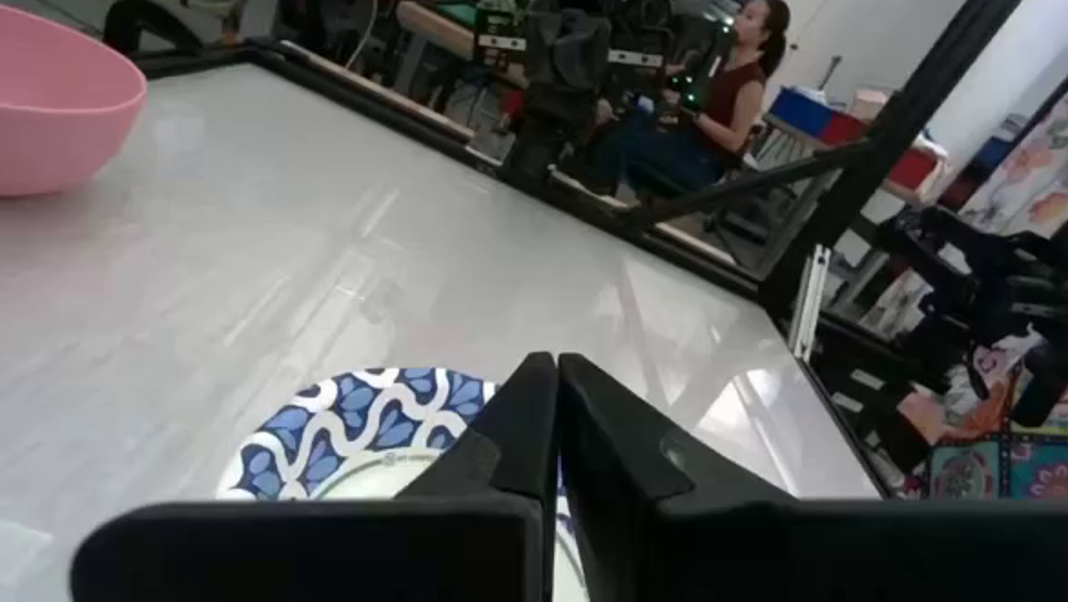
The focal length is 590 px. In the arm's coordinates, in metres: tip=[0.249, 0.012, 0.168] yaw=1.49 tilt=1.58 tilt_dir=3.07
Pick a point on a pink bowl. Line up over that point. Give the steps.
Pink bowl: at (28, 93)
Where the gripper would land: below the picture
Gap right in the picture ≈ -0.307 m
Gap up in the picture ≈ 0.293 m
Picture right, in the arm's axes = (cos(yaw), sin(yaw)) = (cos(1.49), sin(1.49)) = (0.081, 0.997)
Picture up, in the arm's axes = (-sin(yaw), cos(yaw)) = (-0.997, 0.081)
Move = gap right × picture right + gap up × picture up = -0.307 × (0.081, 0.997) + 0.293 × (-0.997, 0.081) = (-0.317, -0.282) m
Target = tip + move = (0.249, 0.012) + (-0.317, -0.282) = (-0.068, -0.270) m
Length of the move = √((-0.317)² + (-0.282)²) = 0.424 m
Already lined up (within 0.02 m)? 0.424 ≥ 0.02, so no
